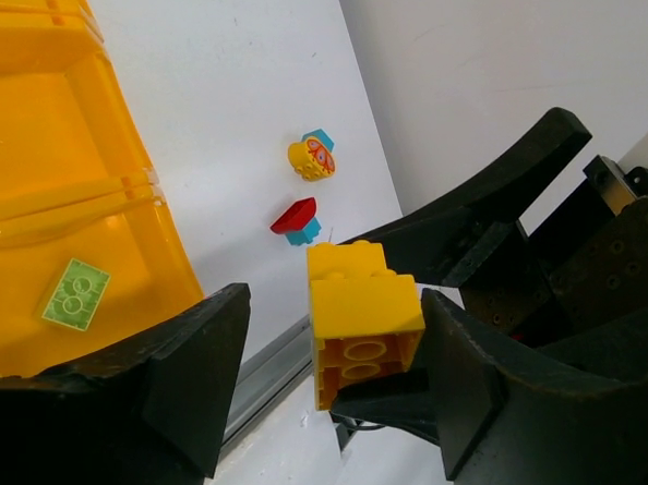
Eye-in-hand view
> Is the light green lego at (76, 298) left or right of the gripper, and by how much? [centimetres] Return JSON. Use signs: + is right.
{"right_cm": -19.7}
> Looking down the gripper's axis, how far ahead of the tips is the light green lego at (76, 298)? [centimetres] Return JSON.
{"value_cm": 8.8}
